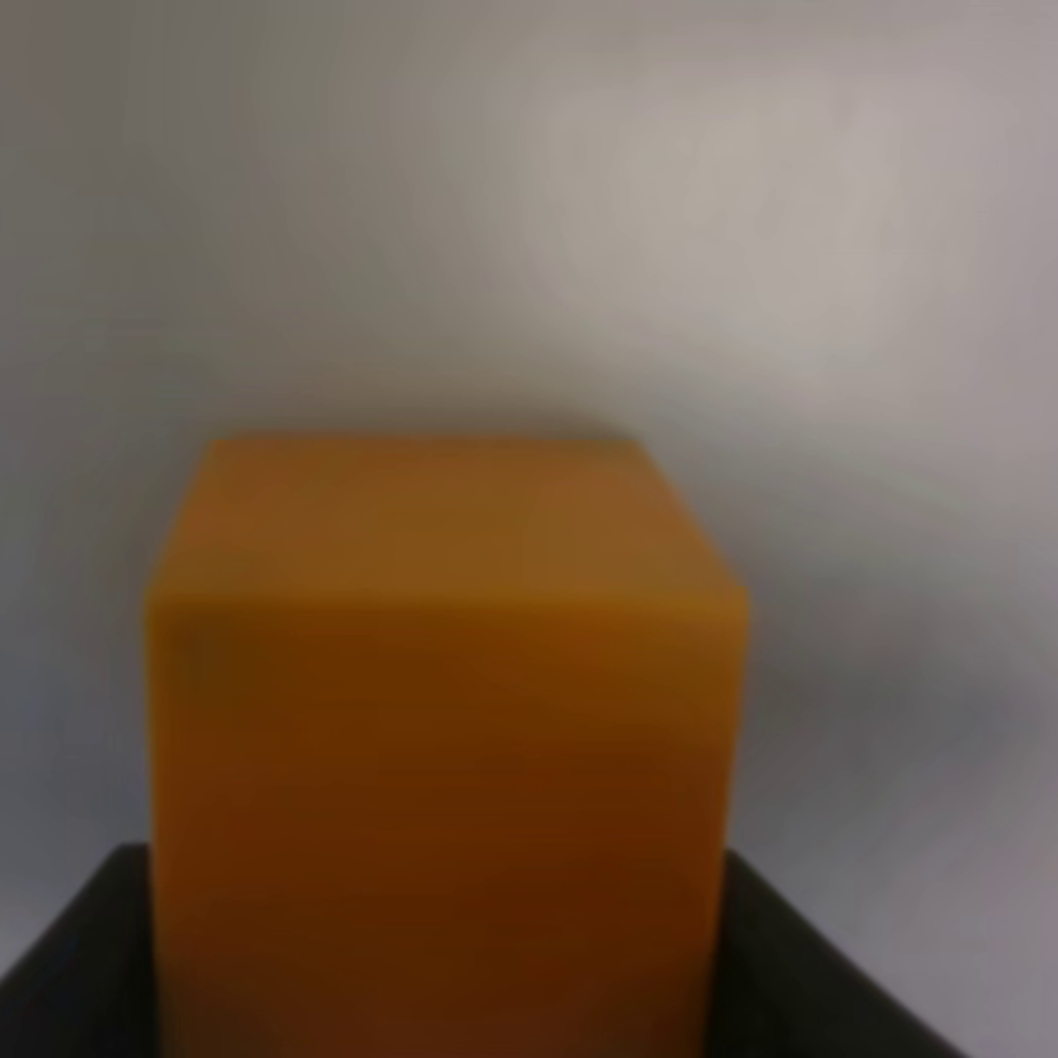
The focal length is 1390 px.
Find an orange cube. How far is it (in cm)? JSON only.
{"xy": [436, 782], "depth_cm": 9.7}
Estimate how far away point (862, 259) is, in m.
0.134
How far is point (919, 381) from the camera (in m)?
0.137
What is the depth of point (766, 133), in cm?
13.0
